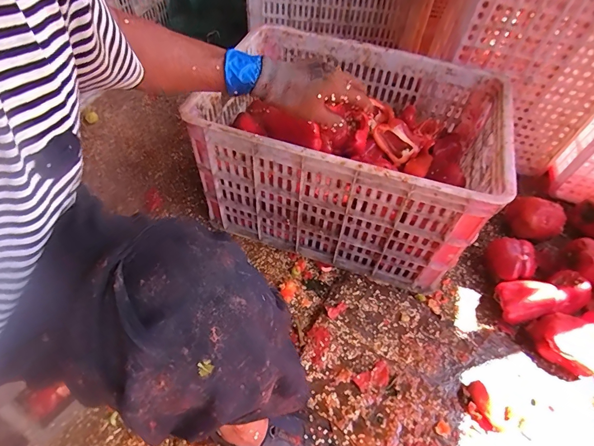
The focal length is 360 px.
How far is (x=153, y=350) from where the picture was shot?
173mm

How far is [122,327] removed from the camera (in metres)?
0.173

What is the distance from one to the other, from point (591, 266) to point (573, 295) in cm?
7.3

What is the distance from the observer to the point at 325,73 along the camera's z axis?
0.442 metres

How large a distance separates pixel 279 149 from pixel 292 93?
10.0 centimetres

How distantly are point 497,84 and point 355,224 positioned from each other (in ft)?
1.180

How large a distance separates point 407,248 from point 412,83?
34.4 cm

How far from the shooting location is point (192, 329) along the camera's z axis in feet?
0.594

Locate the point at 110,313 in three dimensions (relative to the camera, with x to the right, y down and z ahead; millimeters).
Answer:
(-92, 45, 176)

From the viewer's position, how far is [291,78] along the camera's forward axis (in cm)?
44.5

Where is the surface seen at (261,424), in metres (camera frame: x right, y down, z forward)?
(-0.046, 0.258, 0.458)

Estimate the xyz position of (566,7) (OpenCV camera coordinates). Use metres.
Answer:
(0.477, -0.381, 0.632)

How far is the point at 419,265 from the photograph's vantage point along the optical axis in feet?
2.084

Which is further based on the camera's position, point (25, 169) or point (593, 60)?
point (593, 60)

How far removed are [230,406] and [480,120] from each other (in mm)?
714

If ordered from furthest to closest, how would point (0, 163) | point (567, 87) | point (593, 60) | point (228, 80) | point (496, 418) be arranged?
1. point (567, 87)
2. point (593, 60)
3. point (496, 418)
4. point (228, 80)
5. point (0, 163)

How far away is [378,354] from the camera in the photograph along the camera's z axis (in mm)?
611

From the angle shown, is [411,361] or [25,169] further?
[411,361]

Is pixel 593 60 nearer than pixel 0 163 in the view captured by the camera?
No

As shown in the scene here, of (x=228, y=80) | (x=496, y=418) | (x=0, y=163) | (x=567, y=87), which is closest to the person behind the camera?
(x=0, y=163)

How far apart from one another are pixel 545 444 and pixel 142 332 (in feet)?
2.168

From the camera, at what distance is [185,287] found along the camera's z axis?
18.5cm

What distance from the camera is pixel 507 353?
624 mm
